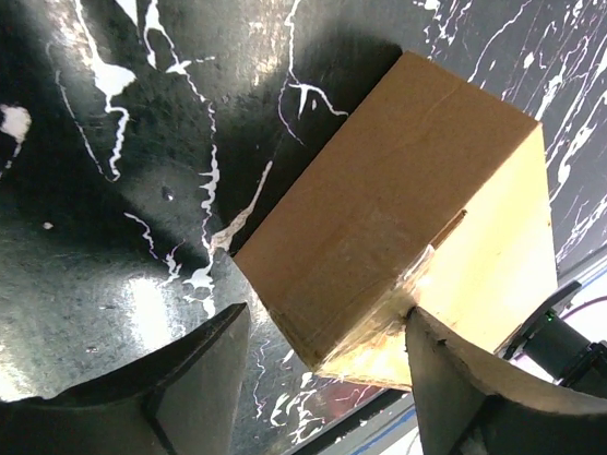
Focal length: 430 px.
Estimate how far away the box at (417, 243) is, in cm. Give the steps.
Physical span: about 8.9 cm
Endpoints: (313, 369), (525, 115)
Span in pixels = sqrt((525 - 313)^2 + (369 - 115)^2) = 331 px
Depth = focal length * physical span / span in pixels = 430 * 8.9 / 331 = 11.6 cm
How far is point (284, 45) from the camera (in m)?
0.110
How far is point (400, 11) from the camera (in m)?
0.126
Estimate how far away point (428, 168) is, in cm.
12.0
